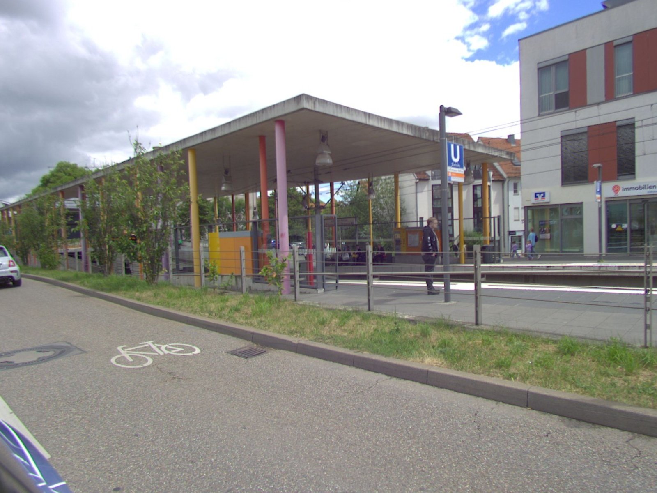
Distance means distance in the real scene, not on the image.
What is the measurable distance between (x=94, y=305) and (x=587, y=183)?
74.6 ft

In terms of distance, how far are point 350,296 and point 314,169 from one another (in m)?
11.3

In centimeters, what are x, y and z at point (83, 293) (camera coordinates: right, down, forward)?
(-704, 133, 1218)

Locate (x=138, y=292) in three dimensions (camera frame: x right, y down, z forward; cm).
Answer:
(-488, 116, 1086)

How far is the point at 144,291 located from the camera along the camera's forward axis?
11.1 m

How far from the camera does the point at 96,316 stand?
8858 millimetres

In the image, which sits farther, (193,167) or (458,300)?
(193,167)

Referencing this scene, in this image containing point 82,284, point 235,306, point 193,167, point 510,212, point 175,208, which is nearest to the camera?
point 235,306

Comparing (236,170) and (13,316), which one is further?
(236,170)

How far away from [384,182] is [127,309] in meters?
35.7

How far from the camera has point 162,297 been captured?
397 inches

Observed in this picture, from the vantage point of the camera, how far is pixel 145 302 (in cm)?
931

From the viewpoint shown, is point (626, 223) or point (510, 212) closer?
point (626, 223)

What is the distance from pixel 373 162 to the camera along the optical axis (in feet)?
64.8

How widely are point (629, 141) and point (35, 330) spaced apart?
24.7m

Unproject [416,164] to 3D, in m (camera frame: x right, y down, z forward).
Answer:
(4.51, -4.09, 20.76)

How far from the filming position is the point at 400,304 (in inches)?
343

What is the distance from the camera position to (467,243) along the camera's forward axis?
4063 cm

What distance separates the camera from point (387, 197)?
41841 millimetres

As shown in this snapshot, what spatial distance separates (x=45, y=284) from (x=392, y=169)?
1647 centimetres

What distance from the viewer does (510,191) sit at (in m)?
42.8

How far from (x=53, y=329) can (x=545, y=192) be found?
23.3 m

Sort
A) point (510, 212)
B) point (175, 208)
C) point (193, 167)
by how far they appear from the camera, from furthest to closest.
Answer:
1. point (510, 212)
2. point (193, 167)
3. point (175, 208)
